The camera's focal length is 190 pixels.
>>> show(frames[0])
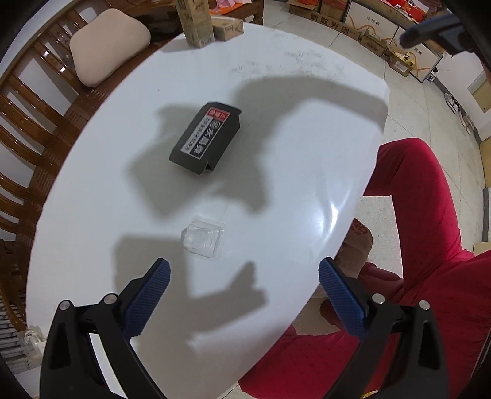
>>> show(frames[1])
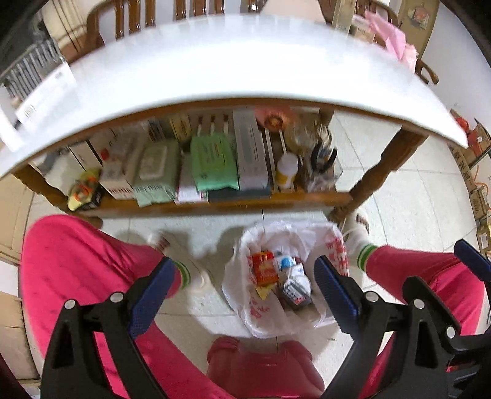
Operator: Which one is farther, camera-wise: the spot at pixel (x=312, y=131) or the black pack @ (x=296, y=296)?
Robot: the spot at pixel (x=312, y=131)
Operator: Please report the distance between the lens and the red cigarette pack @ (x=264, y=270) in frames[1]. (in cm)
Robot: roughly 46.0 cm
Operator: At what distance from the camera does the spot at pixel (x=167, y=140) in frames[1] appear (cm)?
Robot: roughly 45.0 cm
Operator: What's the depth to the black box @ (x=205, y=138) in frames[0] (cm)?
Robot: roughly 19.5 cm
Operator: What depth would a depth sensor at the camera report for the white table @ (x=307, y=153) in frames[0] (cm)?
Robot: roughly 21.4 cm
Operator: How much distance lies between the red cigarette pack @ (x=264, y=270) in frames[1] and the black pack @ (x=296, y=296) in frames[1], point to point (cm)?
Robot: roughly 10.9 cm
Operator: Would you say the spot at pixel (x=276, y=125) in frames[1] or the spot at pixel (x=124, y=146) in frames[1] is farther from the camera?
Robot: the spot at pixel (x=276, y=125) in frames[1]
